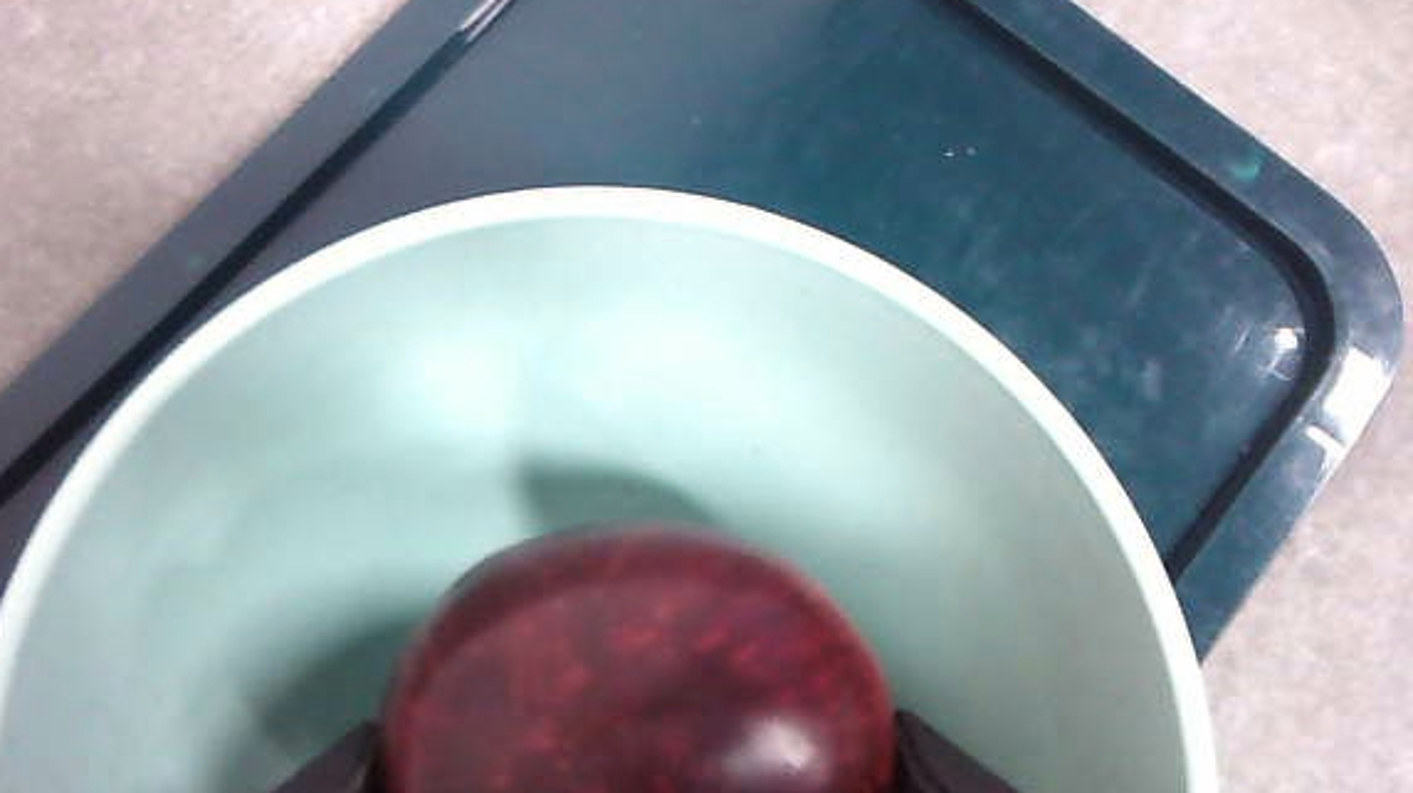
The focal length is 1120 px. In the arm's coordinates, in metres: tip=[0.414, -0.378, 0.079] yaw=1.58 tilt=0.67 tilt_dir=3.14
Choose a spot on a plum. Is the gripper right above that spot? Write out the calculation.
Plum: pixel (641, 784)
Spot straight below the gripper: (650, 750)
Error right in the picture ≈ -0.001 m
Error up in the picture ≈ -0.005 m
Picture right, in the arm's axes = (cos(yaw), sin(yaw)) = (cos(1.58), sin(1.58)) = (-0.009, 1.000)
Picture up, in the arm's axes = (-sin(yaw), cos(yaw)) = (-1.000, -0.009)
Move = error right × picture right + error up × picture up = -0.001 × (-0.009, 1.000) + (-0.005) × (-1.000, -0.009) = (0.005, -0.001) m
Goal = tip + move = (0.414, -0.378) + (0.005, -0.001) = (0.419, -0.379) m
Length of the move = √(0.005² + (-0.001)²) = 0.005 m
Lined up (within 0.02 m)? 0.005 < 0.02, so yes
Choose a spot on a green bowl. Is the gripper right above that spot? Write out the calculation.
Green bowl: pixel (206, 529)
Spot straight below the gripper: (650, 750)
Error right in the picture ≈ -0.051 m
Error up in the picture ≈ 0.024 m
Picture right, in the arm's axes = (cos(yaw), sin(yaw)) = (cos(1.58), sin(1.58)) = (-0.009, 1.000)
Picture up, in the arm's axes = (-sin(yaw), cos(yaw)) = (-1.000, -0.009)
Move = error right × picture right + error up × picture up = -0.051 × (-0.009, 1.000) + 0.024 × (-1.000, -0.009) = (-0.024, -0.051) m
Goal = tip + move = (0.414, -0.378) + (-0.024, -0.051) = (0.390, -0.429) m
Length of the move = √((-0.024)² + (-0.051)²) = 0.056 m
Lined up (within 0.02 m)? 0.056 ≥ 0.02, so no
